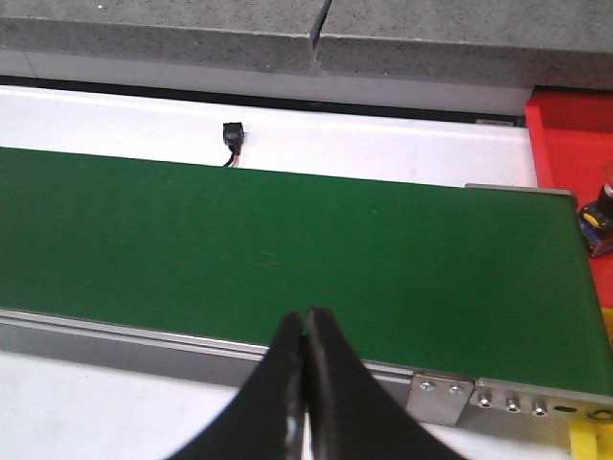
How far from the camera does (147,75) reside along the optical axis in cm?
55.8

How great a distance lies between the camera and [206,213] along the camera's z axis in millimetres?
353

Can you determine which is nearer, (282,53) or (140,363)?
(140,363)

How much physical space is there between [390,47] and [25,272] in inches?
14.39

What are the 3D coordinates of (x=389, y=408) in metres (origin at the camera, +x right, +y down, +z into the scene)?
(0.013, 0.029, 0.072)

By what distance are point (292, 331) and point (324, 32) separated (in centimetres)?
42.3

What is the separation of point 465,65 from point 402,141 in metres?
0.093

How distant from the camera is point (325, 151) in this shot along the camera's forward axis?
0.496 m

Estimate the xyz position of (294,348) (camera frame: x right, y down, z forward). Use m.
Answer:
(-0.002, 0.025, 0.092)

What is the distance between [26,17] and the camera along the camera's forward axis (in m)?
0.521

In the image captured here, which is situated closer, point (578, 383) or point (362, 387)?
point (362, 387)

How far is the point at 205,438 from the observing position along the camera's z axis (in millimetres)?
65

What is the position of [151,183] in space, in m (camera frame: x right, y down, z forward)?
(-0.121, -0.028, 0.377)

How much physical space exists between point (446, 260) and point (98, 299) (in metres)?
0.230

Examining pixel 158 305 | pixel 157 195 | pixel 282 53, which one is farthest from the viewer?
pixel 282 53

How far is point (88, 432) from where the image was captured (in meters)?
0.323

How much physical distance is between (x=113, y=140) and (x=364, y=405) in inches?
20.31

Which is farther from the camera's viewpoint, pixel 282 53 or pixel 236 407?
pixel 282 53

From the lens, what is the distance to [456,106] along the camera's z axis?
1.677 ft

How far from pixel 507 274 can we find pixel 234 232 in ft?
0.608

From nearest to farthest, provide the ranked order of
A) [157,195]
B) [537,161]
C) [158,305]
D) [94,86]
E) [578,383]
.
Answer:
1. [578,383]
2. [158,305]
3. [157,195]
4. [537,161]
5. [94,86]

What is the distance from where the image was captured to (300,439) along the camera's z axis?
2.75 inches

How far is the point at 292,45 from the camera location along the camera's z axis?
18.65 inches
